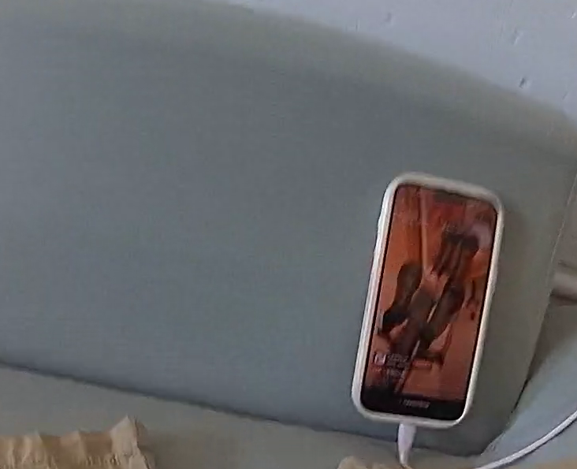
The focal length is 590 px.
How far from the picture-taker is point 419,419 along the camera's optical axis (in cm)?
37.7

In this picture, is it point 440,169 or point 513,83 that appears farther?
point 513,83

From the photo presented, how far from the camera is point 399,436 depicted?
1.248 feet

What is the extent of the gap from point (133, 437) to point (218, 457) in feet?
0.213

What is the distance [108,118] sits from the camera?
1.235ft

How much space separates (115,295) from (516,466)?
0.300 metres

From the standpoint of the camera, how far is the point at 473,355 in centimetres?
37.9

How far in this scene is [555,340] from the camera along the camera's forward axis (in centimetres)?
44.2

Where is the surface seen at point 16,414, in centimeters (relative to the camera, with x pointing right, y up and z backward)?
(-17.6, -10.6, -33.1)

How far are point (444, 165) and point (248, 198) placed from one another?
5.21 inches

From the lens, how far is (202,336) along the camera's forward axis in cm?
38.5

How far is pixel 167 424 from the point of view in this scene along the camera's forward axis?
0.355 m

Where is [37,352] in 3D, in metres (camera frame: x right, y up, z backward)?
(-0.178, -0.076, -0.380)

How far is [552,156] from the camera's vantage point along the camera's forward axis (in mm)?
394

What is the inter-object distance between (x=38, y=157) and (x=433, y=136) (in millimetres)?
267

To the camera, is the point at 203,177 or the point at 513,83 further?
the point at 513,83

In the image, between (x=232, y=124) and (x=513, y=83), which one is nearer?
(x=232, y=124)

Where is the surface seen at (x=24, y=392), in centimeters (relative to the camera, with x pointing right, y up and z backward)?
(-17.7, -9.7, -35.0)

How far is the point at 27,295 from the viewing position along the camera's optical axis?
1.240ft

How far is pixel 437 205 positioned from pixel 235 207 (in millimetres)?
133

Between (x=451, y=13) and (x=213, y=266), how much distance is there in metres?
0.286
